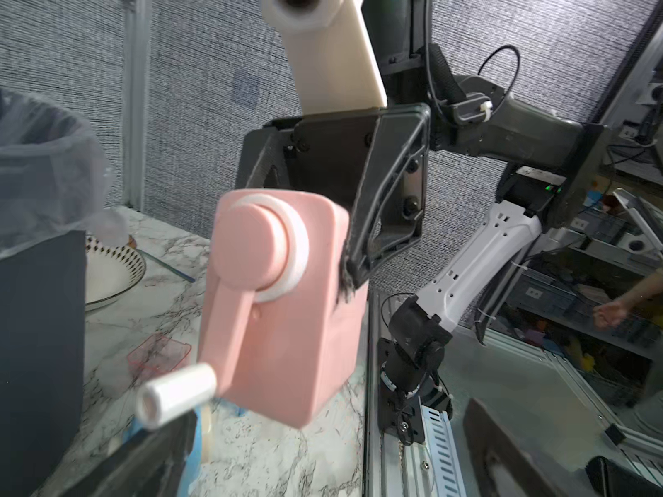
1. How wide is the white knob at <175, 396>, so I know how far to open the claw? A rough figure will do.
12 mm
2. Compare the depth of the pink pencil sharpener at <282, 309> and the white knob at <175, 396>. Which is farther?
the pink pencil sharpener
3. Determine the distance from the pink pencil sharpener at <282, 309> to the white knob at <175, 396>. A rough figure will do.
37 mm
